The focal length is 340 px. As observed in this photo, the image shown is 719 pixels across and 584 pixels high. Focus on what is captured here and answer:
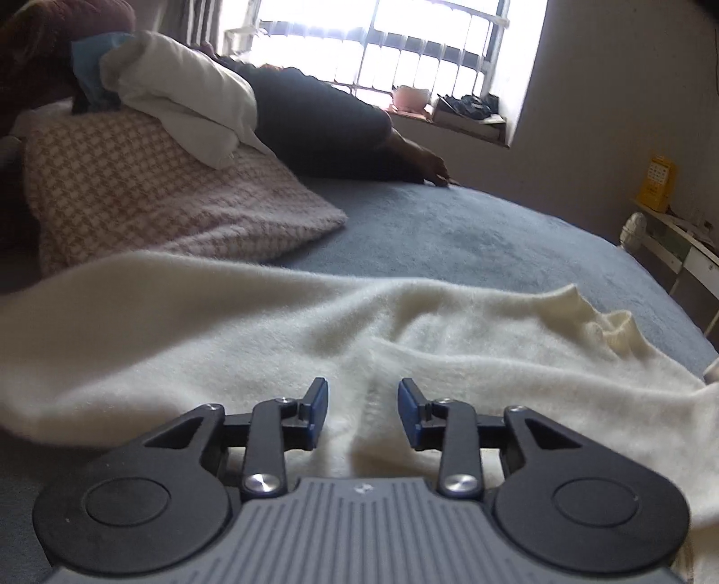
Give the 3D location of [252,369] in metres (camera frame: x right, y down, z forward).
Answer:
(-0.062, 0.036, 0.182)

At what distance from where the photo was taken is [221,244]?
25.0cm

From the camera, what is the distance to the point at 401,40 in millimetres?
1700

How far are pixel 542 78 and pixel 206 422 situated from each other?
1.731 m

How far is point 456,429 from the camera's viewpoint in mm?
84

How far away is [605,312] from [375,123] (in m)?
0.552

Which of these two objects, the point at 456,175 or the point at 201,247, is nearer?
the point at 201,247

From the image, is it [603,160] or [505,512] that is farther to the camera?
[603,160]

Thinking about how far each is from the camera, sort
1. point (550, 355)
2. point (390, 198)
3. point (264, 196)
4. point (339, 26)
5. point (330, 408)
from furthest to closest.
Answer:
point (339, 26) → point (390, 198) → point (264, 196) → point (550, 355) → point (330, 408)

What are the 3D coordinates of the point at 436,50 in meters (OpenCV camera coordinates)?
(0.494, -1.696, 1.705)

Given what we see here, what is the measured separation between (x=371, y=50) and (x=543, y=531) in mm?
2468

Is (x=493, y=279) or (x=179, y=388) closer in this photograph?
(x=179, y=388)

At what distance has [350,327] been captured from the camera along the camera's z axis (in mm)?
229

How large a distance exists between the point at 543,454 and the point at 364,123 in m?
0.665

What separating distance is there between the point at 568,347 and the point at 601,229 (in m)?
1.552

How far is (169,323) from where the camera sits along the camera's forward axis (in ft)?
0.632

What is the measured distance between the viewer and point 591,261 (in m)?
0.558

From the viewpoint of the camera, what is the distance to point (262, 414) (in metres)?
0.092

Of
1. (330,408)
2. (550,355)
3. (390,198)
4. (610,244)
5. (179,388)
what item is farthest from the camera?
(610,244)

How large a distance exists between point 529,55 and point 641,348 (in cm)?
158.5

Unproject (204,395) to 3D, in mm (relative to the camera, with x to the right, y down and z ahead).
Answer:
(-80, 46, 153)

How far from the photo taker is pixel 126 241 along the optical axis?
0.721 feet

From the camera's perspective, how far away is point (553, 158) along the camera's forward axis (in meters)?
1.279
